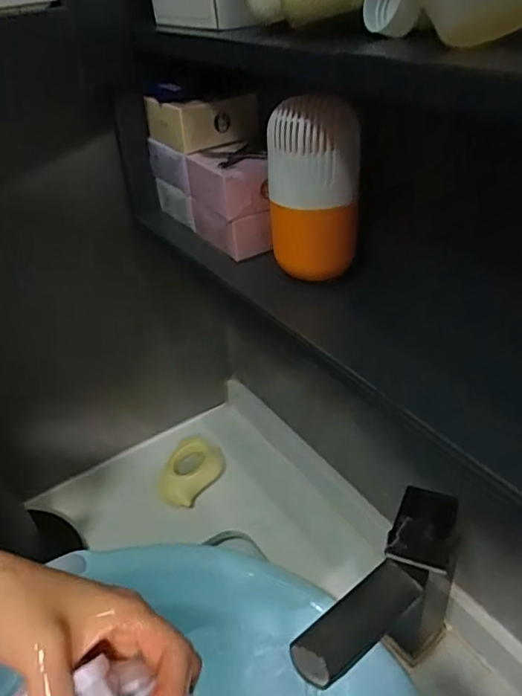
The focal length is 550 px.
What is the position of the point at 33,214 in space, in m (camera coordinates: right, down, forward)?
(-0.224, -0.131, 0.541)

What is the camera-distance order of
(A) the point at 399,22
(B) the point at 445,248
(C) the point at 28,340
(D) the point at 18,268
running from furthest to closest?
(C) the point at 28,340
(D) the point at 18,268
(B) the point at 445,248
(A) the point at 399,22

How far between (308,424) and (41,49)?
48.4cm

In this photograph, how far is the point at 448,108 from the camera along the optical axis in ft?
1.02

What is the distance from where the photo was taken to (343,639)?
1.344 ft

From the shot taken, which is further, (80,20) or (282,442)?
(282,442)

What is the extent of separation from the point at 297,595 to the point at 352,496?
0.15 meters

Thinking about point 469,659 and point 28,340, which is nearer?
point 469,659

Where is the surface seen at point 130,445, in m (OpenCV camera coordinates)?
(-0.181, 0.134, 0.761)

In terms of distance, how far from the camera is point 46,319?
63.7 centimetres

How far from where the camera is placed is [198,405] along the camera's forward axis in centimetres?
79.9

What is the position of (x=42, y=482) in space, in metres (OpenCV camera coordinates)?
(-0.270, 0.167, 0.678)

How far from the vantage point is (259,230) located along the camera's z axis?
0.45m

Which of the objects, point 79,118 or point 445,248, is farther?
point 79,118

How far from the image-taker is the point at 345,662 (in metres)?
0.41

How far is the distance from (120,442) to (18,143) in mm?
417

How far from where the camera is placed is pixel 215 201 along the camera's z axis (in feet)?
1.45

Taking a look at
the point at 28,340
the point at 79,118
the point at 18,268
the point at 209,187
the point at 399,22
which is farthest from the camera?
the point at 28,340

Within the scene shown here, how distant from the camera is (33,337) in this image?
62.6cm

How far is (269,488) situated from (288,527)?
5.7cm

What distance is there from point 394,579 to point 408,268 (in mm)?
247

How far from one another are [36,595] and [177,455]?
17.62 inches

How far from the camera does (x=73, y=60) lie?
0.43 meters
